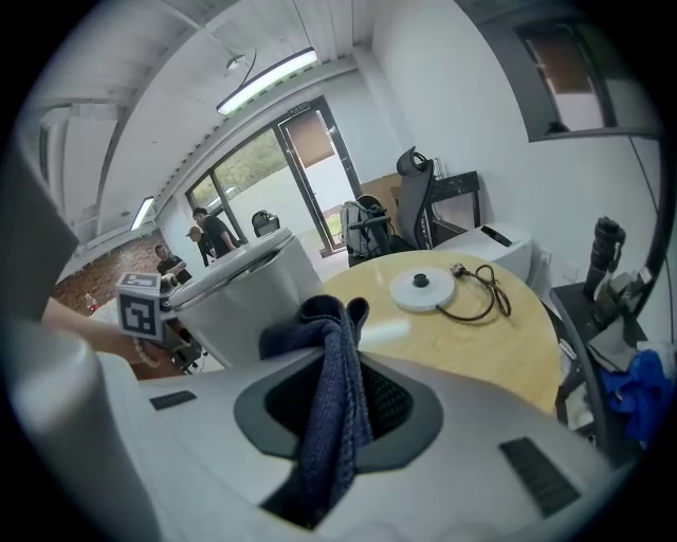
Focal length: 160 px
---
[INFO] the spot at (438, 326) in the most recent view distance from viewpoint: 0.8 ft
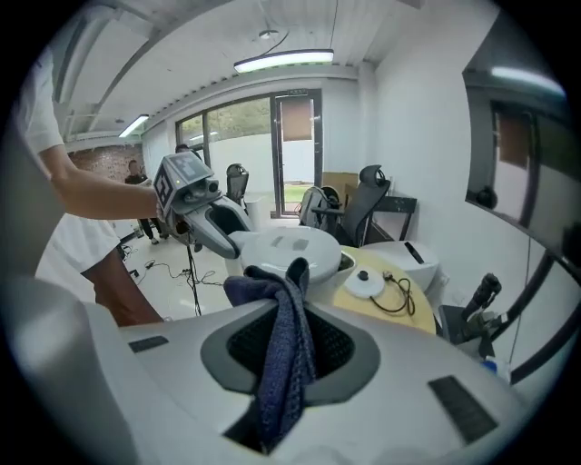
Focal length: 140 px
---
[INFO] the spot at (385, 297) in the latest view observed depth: 1.1 ft
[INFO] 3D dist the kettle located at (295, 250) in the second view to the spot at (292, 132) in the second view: 9.3 ft
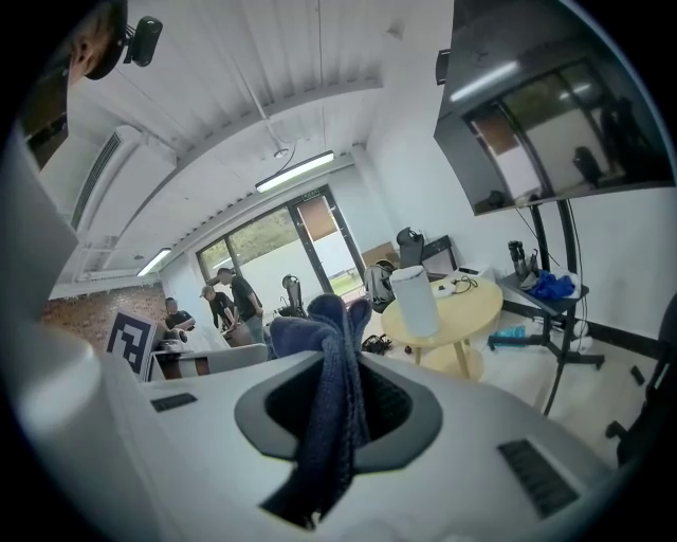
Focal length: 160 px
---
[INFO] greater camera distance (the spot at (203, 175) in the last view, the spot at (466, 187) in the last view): The spot at (203, 175) in the last view
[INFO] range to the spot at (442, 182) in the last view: 4.3 ft
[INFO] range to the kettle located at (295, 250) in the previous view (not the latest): 0.6 ft
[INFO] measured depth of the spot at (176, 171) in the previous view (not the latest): 0.5 ft
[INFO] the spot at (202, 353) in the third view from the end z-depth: 5.3 ft
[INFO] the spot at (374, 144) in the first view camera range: 6.2 ft
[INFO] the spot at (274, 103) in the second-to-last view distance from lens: 6.7 ft
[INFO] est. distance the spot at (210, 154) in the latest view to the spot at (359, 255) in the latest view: 9.3 ft
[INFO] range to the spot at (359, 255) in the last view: 10.0 ft
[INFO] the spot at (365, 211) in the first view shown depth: 3.1 ft
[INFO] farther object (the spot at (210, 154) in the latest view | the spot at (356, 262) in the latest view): The spot at (356, 262) in the latest view
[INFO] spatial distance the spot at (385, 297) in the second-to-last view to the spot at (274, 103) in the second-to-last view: 10.4 ft
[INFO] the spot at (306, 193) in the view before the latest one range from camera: 3.8 ft
